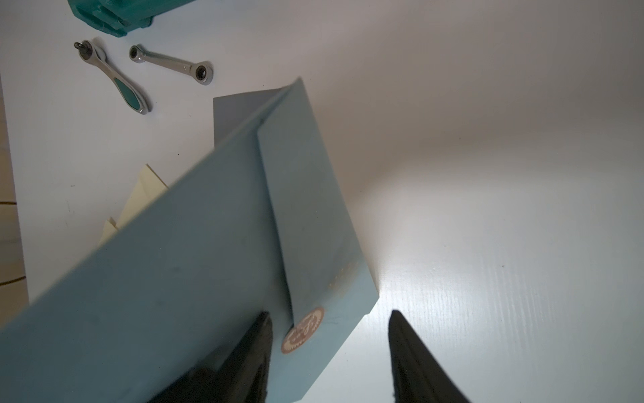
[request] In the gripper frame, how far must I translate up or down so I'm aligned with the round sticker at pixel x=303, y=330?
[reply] Go 3.4 centimeters down.
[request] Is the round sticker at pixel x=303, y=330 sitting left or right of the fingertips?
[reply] That's left.
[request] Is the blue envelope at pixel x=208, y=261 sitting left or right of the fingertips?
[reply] That's left.
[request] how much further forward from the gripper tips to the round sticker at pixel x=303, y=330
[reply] Still 2.2 centimeters.
